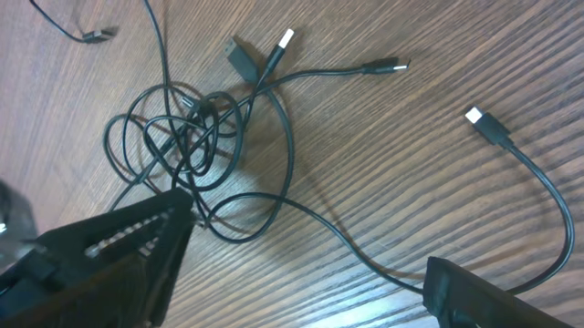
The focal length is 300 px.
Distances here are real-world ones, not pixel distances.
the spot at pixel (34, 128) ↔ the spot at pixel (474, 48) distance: 50.6 centimeters
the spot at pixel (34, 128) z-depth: 39.7 centimeters
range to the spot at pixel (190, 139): 26.8 centimeters
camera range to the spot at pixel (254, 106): 22.9 centimeters
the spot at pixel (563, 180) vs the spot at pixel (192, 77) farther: the spot at pixel (192, 77)
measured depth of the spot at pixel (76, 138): 35.5 centimeters
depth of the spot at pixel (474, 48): 15.7 centimeters
